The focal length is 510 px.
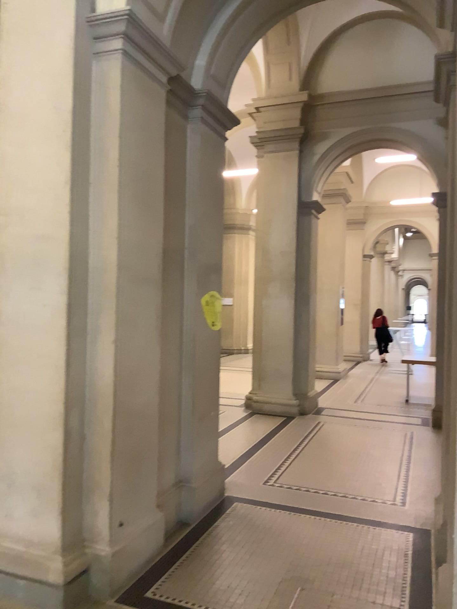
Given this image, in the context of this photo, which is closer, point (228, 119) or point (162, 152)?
point (162, 152)

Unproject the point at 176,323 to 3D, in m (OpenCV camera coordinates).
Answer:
(-0.38, 0.19, 3.75)

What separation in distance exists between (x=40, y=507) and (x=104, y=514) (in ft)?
1.13

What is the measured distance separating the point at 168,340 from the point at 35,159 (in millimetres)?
1537

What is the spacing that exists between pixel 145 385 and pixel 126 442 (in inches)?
15.5

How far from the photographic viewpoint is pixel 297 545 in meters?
3.41

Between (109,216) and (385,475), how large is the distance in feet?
11.5

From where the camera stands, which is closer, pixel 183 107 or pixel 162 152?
pixel 162 152

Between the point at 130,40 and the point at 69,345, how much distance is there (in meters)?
1.76

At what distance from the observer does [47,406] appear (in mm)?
2746

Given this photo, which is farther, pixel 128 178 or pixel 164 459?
pixel 164 459

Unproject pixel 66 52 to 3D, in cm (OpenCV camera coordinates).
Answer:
(-87, -134, 276)

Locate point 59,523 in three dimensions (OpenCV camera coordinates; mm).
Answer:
(-895, 1202, 2705)

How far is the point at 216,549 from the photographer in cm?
334

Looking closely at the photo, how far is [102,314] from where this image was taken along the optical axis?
287 centimetres

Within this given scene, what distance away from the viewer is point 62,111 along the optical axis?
9.07 ft

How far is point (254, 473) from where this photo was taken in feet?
15.4

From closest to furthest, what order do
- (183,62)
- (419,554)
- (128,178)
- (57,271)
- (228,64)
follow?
(57,271) → (128,178) → (419,554) → (183,62) → (228,64)

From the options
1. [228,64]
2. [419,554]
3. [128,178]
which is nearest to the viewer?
[128,178]

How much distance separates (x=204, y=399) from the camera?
4.02 meters

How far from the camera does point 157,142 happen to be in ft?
10.8

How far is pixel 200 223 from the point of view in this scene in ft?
12.9

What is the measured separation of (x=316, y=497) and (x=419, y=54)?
3.55m
